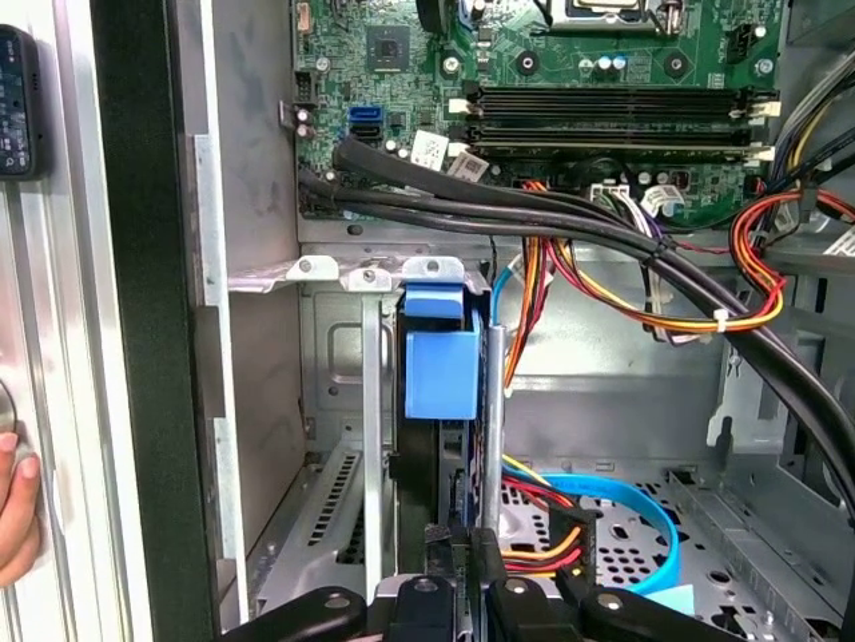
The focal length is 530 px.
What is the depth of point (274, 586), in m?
0.189
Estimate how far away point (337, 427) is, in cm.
31.9
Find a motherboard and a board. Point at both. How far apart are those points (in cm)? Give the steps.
Motherboard: pixel (583, 96), depth ≈ 26.2 cm
Board: pixel (339, 40), depth ≈ 26.7 cm
Difference across the image ≈ 12.6 cm
Depth difference = 26.7 − 26.2 = 0.5 cm
Distance = √(difference across the image² + depth difference²) = √(12.6² + 0.5²) = 12.6 cm
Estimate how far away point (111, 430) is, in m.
0.333
